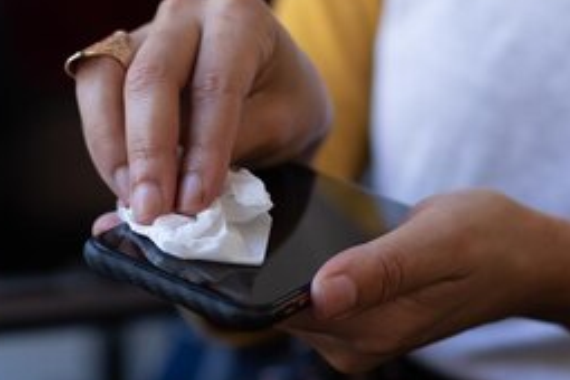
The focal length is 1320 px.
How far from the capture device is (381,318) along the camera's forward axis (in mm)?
555

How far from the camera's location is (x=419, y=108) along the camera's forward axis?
0.84 metres

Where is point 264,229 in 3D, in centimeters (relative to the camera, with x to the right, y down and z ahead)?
(-1, 1, 50)

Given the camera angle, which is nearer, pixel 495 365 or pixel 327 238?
pixel 327 238

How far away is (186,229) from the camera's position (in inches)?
18.5

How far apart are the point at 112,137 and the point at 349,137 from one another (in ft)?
1.29

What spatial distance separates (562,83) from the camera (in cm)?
81

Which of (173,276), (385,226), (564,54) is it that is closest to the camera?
(173,276)

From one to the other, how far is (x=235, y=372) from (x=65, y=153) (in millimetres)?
1152

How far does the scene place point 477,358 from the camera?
820mm

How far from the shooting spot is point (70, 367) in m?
2.43

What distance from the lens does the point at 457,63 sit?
0.82 metres

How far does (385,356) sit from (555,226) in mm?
100

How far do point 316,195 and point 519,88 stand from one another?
0.28 m

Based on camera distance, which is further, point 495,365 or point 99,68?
point 495,365

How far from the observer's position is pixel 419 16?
0.85 m

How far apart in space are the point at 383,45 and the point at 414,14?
0.03 metres

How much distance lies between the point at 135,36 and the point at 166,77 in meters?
0.05

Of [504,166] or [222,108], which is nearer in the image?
[222,108]

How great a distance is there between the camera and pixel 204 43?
54 centimetres

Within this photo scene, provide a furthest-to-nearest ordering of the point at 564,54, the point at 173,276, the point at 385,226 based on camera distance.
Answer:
the point at 564,54 > the point at 385,226 > the point at 173,276

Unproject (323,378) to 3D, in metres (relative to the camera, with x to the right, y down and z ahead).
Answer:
(0.02, 0.12, 0.83)

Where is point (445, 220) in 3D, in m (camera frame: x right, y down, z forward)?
(0.06, 0.01, 0.55)
